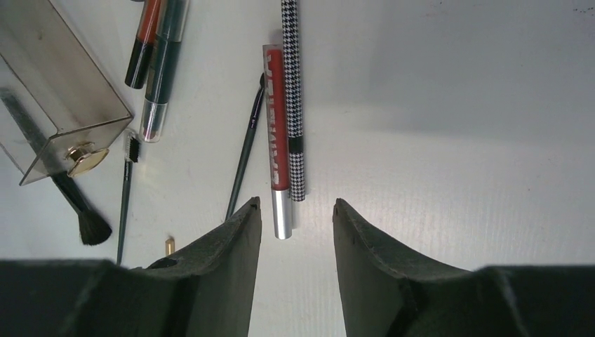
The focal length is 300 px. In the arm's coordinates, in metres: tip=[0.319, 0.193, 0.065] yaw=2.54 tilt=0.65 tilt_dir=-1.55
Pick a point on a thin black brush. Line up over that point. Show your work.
Thin black brush: pixel (132, 144)
Where the gripper would land: (332, 164)
Error right in the image ≈ -0.181 m
Error up in the image ≈ -0.008 m, ignoring height (the point only appears above the landing spot because of the viewpoint)
Image right, in the arm's axes = (cos(yaw), sin(yaw)) = (cos(2.54), sin(2.54)) = (-0.824, 0.566)
Image up, in the arm's axes = (-sin(yaw), cos(yaw)) = (-0.566, -0.824)
Move = error right * image right + error up * image up = -0.181 * (-0.824, 0.566) + (-0.008) * (-0.566, -0.824) = (0.154, -0.096) m
Target = tip + move = (0.319, 0.193) + (0.154, -0.096) = (0.473, 0.097) m
Distance to move = sqrt(0.154^2 + (-0.096)^2) = 0.181 m
Lined up already (within 0.02 m)? 0.181 >= 0.02, so no
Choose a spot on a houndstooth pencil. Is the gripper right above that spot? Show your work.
Houndstooth pencil: pixel (290, 21)
Where the gripper would land: (332, 164)
Error right in the image ≈ -0.028 m
Error up in the image ≈ 0.085 m
Image right, in the arm's axes = (cos(yaw), sin(yaw)) = (cos(2.54), sin(2.54)) = (-0.824, 0.566)
Image up, in the arm's axes = (-sin(yaw), cos(yaw)) = (-0.566, -0.824)
Move = error right * image right + error up * image up = -0.028 * (-0.824, 0.566) + 0.085 * (-0.566, -0.824) = (-0.025, -0.086) m
Target = tip + move = (0.319, 0.193) + (-0.025, -0.086) = (0.294, 0.107) m
Distance to move = sqrt((-0.025)^2 + (-0.086)^2) = 0.090 m
Lined up (within 0.02 m)? 0.090 >= 0.02, so no
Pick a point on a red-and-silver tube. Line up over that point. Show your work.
Red-and-silver tube: pixel (271, 50)
Where the gripper would land: (332, 164)
Error right in the image ≈ -0.039 m
Error up in the image ≈ 0.069 m
Image right, in the arm's axes = (cos(yaw), sin(yaw)) = (cos(2.54), sin(2.54)) = (-0.824, 0.566)
Image up, in the arm's axes = (-sin(yaw), cos(yaw)) = (-0.566, -0.824)
Move = error right * image right + error up * image up = -0.039 * (-0.824, 0.566) + 0.069 * (-0.566, -0.824) = (-0.007, -0.079) m
Target = tip + move = (0.319, 0.193) + (-0.007, -0.079) = (0.312, 0.114) m
Distance to move = sqrt((-0.007)^2 + (-0.079)^2) = 0.079 m
Lined up already (within 0.02 m)? 0.079 >= 0.02, so no
